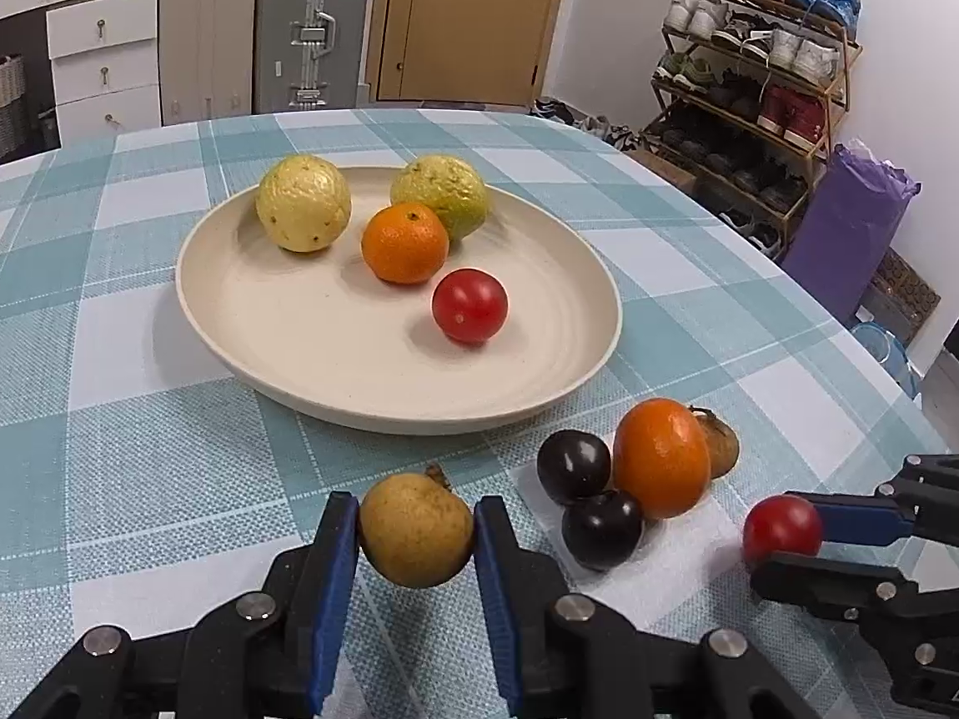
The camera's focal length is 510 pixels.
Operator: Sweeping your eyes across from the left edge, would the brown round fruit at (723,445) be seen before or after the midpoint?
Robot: after
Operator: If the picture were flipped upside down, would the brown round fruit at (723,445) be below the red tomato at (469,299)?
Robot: no
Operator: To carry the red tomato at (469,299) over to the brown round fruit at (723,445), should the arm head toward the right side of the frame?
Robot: yes
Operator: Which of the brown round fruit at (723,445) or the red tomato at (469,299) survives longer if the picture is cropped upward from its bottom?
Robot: the red tomato
